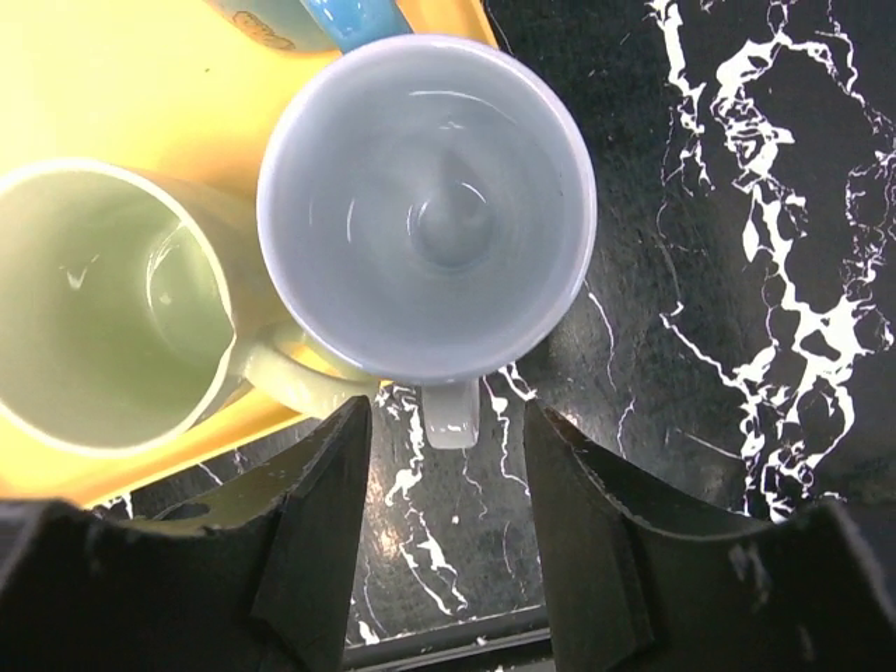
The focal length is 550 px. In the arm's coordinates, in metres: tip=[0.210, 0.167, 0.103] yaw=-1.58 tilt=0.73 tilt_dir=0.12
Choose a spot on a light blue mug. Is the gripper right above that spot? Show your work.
Light blue mug: at (282, 24)
Going straight down, the gripper lands at: (450, 406)
Error right in the image ≈ -0.064 m
Error up in the image ≈ 0.124 m
Image right, in the arm's axes = (cos(yaw), sin(yaw)) = (cos(-1.58), sin(-1.58)) = (-0.009, -1.000)
Image up, in the arm's axes = (-sin(yaw), cos(yaw)) = (1.000, -0.009)
Move = error right × image right + error up × image up = -0.064 × (-0.009, -1.000) + 0.124 × (1.000, -0.009) = (0.125, 0.063) m
New position = tip + move = (0.210, 0.167) + (0.125, 0.063) = (0.335, 0.230) m
Distance to move = √(0.125² + 0.063²) = 0.140 m
Lined up (within 0.02 m)? 0.140 ≥ 0.02, so no
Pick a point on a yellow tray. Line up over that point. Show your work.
Yellow tray: at (154, 84)
Going straight down, the gripper lands at: (450, 406)
Error right in the image ≈ -0.135 m
Error up in the image ≈ 0.117 m
Image right, in the arm's axes = (cos(yaw), sin(yaw)) = (cos(-1.58), sin(-1.58)) = (-0.009, -1.000)
Image up, in the arm's axes = (-sin(yaw), cos(yaw)) = (1.000, -0.009)
Move = error right × image right + error up × image up = -0.135 × (-0.009, -1.000) + 0.117 × (1.000, -0.009) = (0.118, 0.134) m
New position = tip + move = (0.210, 0.167) + (0.118, 0.134) = (0.328, 0.301) m
Distance to move = √(0.118² + 0.134²) = 0.179 m
Lined up to begin with (within 0.02 m)? 0.179 ≥ 0.02, so no
